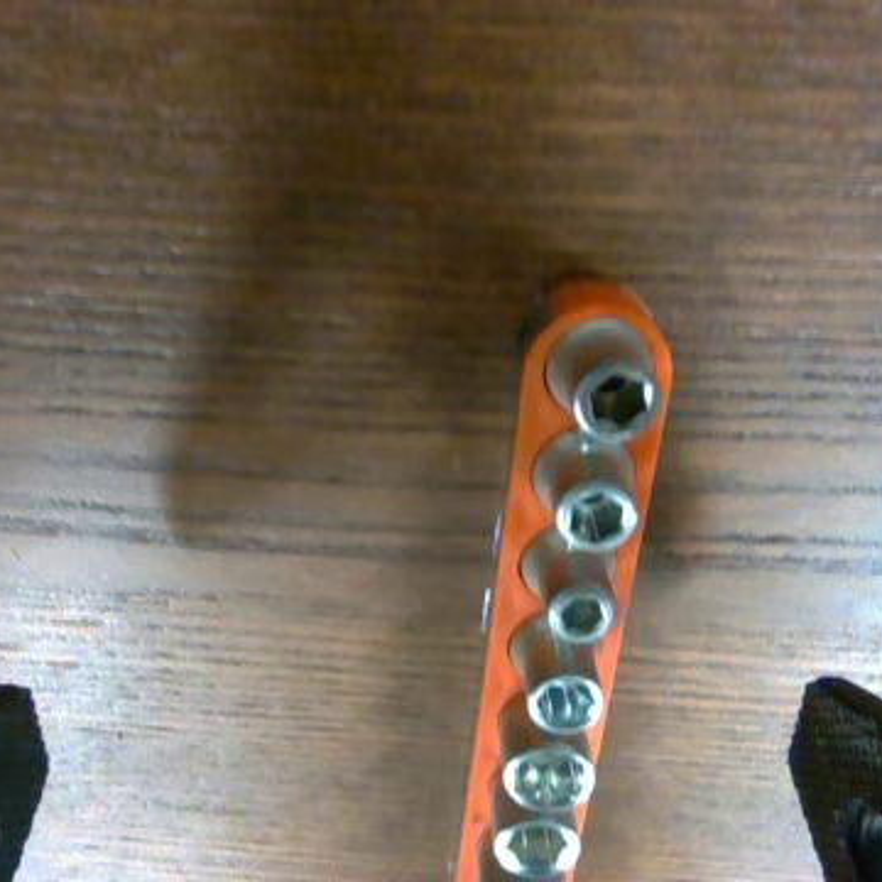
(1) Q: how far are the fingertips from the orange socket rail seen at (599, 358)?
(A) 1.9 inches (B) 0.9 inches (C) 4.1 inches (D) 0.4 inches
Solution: A
